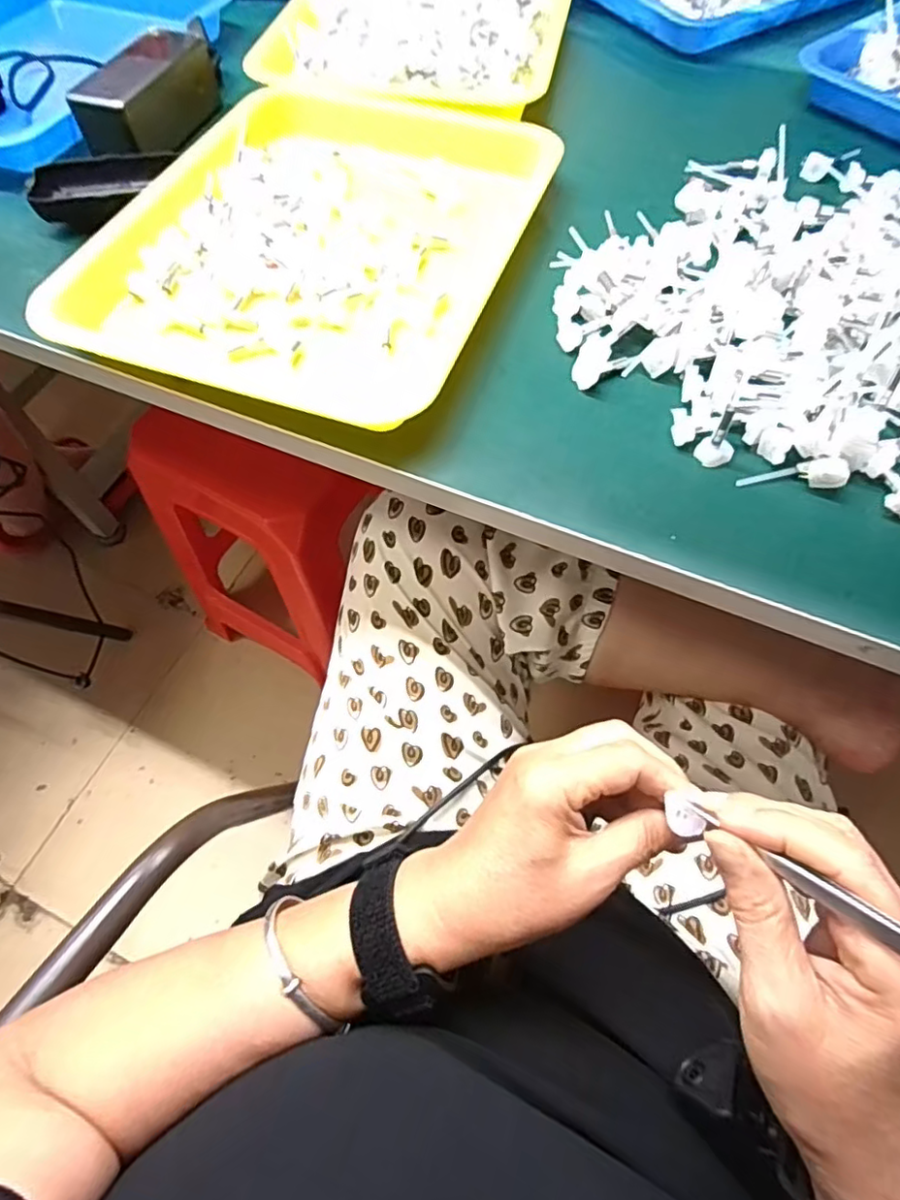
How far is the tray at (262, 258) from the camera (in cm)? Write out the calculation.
Endpoints: (41, 283), (441, 388)
Actual size: about 28.9 cm
Size in pixels = sqrt((441 - 41)^2 + (388 - 283)^2) = 414 px
Focal length: about 590 px
Distance from the camera = focal length * actual size / size in pixels = 590 * 28.9 / 414 = 41.2 cm
